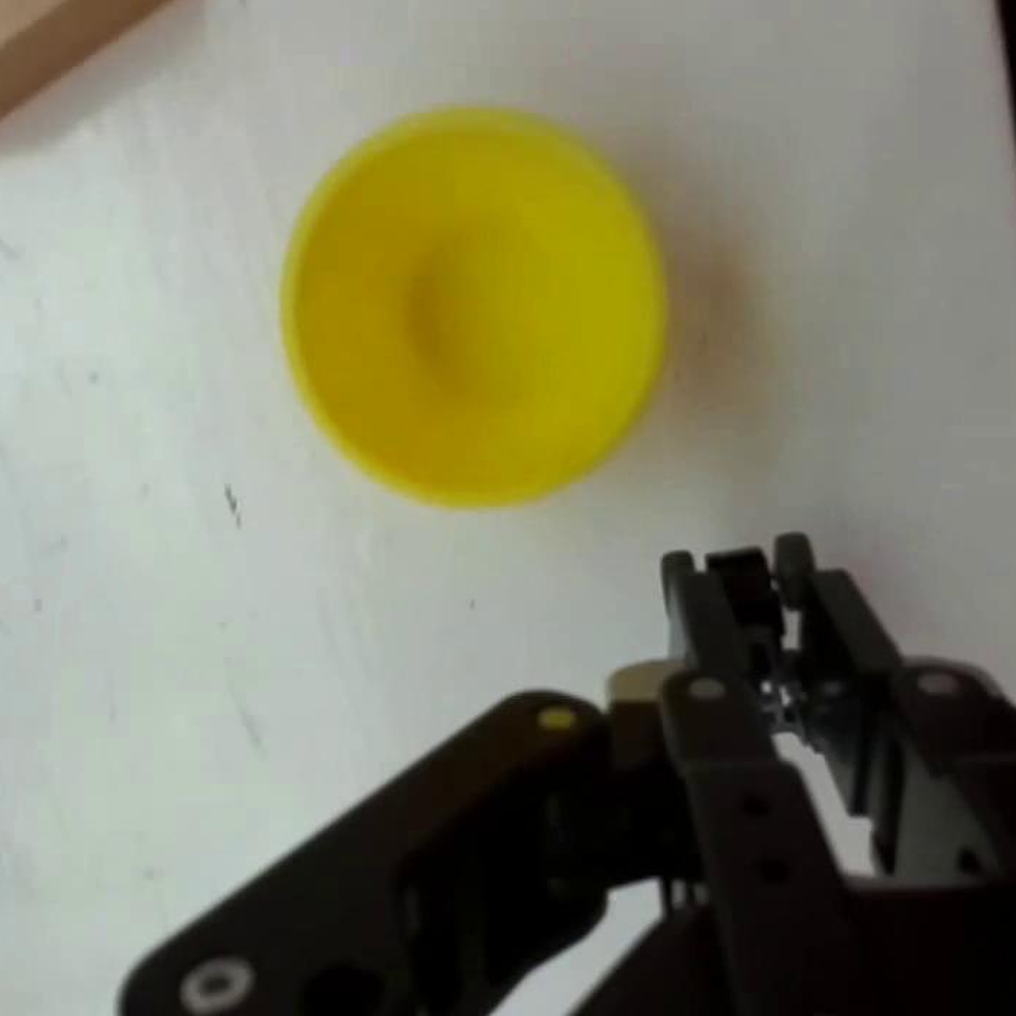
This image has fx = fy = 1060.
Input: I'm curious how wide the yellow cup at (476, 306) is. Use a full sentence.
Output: In reality, the yellow cup at (476, 306) is 5.9 cm wide.
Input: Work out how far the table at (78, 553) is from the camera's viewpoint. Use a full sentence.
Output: Relative to the camera, the table at (78, 553) sits at a depth of 20.3 cm.
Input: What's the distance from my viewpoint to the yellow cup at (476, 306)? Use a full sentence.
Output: From where the picture was taken, the yellow cup at (476, 306) is about 18.7 cm away.
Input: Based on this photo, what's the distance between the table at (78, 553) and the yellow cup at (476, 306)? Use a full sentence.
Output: Taking depth into account, the table at (78, 553) and the yellow cup at (476, 306) are 9.1 cm apart.
